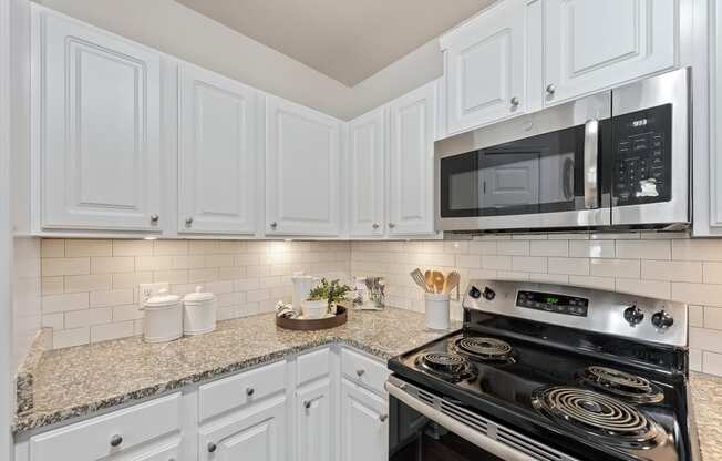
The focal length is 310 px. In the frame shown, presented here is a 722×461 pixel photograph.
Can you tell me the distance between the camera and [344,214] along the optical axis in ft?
6.82

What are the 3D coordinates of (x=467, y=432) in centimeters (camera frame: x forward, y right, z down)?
(92, 32, 61)

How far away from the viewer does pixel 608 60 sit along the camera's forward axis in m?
1.02

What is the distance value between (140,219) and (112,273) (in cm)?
41

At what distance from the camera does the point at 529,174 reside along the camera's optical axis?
1161 millimetres

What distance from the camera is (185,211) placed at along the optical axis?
1.42 m

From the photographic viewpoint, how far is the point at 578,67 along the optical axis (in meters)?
1.08

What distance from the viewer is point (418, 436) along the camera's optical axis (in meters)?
1.09

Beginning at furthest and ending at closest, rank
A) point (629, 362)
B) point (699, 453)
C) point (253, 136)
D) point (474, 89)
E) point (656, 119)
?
point (253, 136) → point (474, 89) → point (629, 362) → point (656, 119) → point (699, 453)

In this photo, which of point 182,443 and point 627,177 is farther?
point 182,443

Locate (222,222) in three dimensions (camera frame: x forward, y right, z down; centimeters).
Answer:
(154, -69, -4)

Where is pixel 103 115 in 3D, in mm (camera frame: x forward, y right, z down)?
(1210, -1011, -450)

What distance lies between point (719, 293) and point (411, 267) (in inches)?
53.6

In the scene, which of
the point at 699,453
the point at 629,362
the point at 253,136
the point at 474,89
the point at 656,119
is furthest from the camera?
the point at 253,136

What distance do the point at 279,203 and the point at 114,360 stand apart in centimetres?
101

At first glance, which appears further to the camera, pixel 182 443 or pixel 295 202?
pixel 295 202

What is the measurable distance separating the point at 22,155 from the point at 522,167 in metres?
1.70

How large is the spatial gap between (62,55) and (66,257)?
82 cm

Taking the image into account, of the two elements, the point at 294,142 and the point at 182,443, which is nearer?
the point at 182,443

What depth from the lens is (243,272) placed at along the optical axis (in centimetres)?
194

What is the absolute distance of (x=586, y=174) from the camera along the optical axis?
101cm

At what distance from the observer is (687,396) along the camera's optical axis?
937mm

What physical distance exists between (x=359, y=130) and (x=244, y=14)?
92cm
